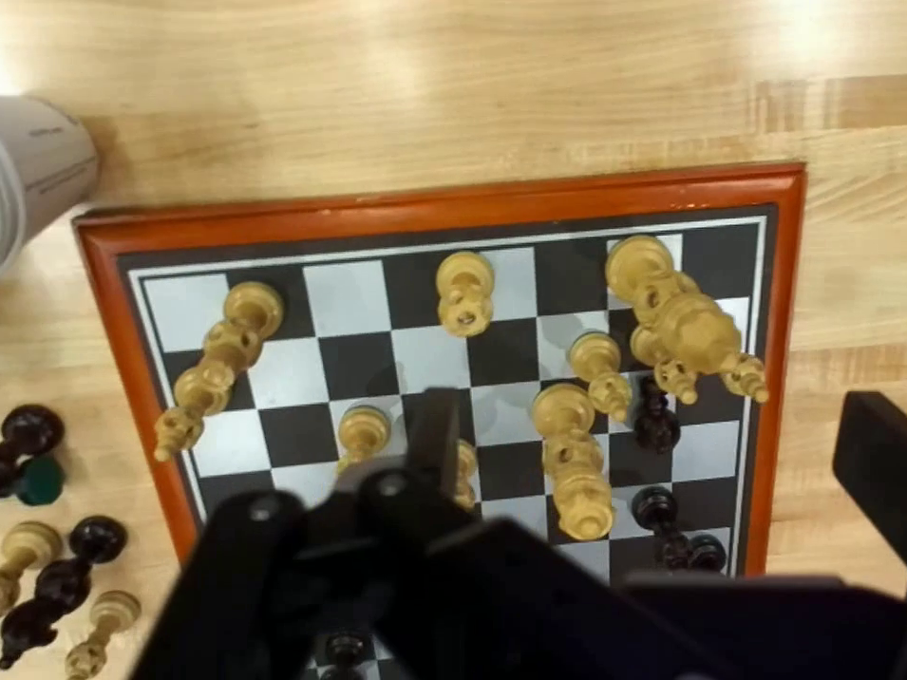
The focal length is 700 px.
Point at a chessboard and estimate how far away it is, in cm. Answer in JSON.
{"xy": [345, 254], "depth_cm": 35.7}
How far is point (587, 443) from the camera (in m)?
0.348
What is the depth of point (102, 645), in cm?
42.4
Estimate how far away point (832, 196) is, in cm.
38.9
